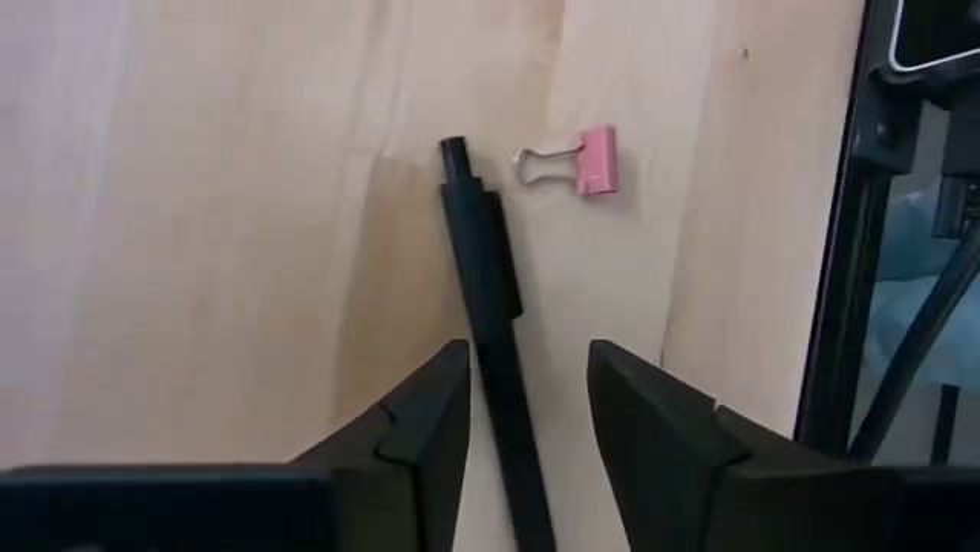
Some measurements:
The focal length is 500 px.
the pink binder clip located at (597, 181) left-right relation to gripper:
Right.
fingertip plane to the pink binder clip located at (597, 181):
27 millimetres.
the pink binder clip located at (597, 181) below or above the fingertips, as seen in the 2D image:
Above.
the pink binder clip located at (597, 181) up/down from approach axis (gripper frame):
Up: 36 millimetres.
